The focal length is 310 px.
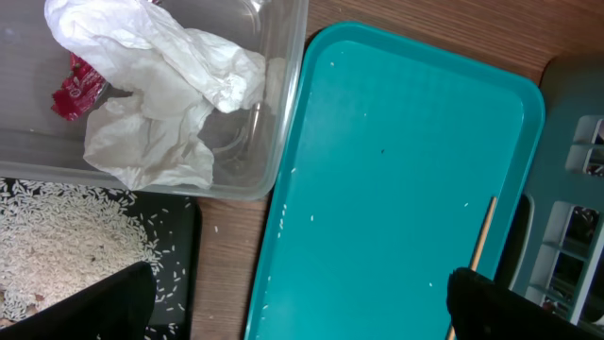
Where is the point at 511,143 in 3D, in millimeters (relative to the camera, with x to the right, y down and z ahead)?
(256, -35, 374)

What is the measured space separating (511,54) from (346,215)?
10.66 inches

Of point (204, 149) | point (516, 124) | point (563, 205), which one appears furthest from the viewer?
point (516, 124)

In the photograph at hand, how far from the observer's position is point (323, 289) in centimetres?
35.4

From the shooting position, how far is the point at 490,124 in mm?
362

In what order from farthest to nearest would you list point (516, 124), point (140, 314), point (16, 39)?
point (516, 124) → point (16, 39) → point (140, 314)

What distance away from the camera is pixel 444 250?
38.0 cm

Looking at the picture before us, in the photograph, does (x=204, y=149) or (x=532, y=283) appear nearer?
(x=204, y=149)

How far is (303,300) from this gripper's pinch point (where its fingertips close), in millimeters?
281

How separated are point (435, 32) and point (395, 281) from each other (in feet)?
0.953

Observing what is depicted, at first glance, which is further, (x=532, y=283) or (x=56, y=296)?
(x=532, y=283)

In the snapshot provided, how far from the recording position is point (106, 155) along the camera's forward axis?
0.197 meters

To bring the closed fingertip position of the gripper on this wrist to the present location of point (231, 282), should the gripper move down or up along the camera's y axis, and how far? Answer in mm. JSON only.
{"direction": "down", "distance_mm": 87}

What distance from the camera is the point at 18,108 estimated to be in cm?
25.5

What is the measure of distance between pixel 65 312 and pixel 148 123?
185 mm

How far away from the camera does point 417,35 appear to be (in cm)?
32.5

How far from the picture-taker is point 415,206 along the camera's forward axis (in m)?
0.360

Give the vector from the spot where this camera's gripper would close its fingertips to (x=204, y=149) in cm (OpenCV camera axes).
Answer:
(-6.9, -4.9, 12.1)

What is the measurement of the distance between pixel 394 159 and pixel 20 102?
35.3cm

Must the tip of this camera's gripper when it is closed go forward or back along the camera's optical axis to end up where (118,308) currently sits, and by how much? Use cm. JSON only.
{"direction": "back", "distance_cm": 1.9}

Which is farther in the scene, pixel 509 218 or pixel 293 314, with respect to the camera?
pixel 509 218

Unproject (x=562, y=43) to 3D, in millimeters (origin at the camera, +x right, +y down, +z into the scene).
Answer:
(316, -155, 368)

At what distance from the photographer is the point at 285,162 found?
0.315 m

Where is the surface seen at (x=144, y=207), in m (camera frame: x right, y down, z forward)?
(-0.153, 0.035, 0.295)

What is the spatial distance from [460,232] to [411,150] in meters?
0.129

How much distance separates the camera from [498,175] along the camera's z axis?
378 millimetres

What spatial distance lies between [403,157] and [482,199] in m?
0.127
